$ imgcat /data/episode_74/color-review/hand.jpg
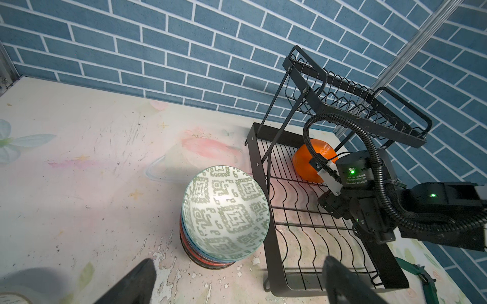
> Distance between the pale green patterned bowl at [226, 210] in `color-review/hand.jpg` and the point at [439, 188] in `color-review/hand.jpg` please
around 0.30 metres
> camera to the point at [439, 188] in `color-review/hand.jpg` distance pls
around 0.24 metres
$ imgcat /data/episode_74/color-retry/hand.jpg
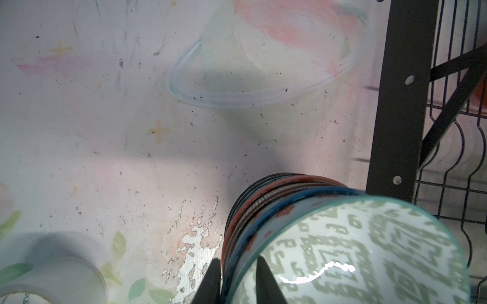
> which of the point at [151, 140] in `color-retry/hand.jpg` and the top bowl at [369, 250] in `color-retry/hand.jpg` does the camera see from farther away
the point at [151, 140] in `color-retry/hand.jpg`
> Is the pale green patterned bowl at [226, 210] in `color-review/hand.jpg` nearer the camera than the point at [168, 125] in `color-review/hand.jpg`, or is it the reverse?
the pale green patterned bowl at [226, 210] in `color-review/hand.jpg`
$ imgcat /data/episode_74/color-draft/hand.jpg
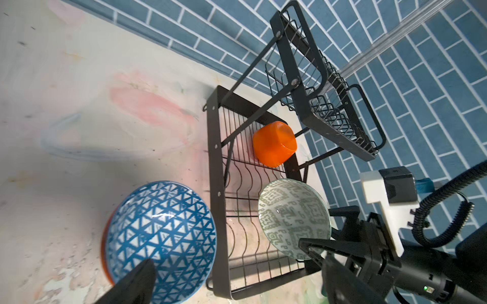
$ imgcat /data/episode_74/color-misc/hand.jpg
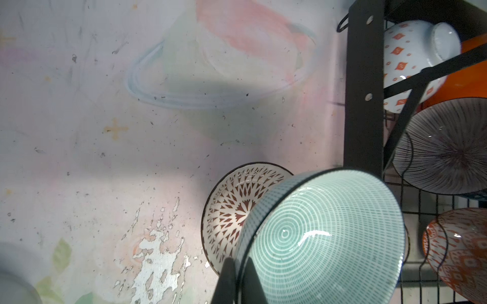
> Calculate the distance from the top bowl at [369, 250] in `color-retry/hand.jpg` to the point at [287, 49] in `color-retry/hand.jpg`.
around 0.22 metres
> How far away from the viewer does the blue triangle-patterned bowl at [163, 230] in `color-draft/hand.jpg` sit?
around 0.22 metres
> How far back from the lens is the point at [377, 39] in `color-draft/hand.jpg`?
around 0.63 metres
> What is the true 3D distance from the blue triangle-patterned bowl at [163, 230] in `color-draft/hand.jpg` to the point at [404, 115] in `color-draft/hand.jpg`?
around 0.80 metres
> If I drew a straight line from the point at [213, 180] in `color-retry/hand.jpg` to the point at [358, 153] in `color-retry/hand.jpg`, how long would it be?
around 0.20 metres
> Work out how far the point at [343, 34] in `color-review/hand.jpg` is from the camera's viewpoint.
around 0.56 metres
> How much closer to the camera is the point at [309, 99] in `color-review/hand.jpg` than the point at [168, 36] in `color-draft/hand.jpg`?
0.17 metres
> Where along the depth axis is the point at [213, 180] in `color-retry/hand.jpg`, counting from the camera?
around 0.21 metres
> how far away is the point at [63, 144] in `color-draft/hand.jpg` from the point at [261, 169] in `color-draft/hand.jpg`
around 0.42 metres
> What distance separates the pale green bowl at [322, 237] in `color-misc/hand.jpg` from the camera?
around 0.14 metres
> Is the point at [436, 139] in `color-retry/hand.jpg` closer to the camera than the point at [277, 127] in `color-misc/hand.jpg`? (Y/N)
Y
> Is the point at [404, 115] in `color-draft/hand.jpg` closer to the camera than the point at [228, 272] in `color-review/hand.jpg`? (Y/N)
N
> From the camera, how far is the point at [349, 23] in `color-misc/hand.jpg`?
around 0.25 metres
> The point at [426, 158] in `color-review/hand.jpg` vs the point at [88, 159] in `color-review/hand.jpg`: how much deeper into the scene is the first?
around 0.24 metres
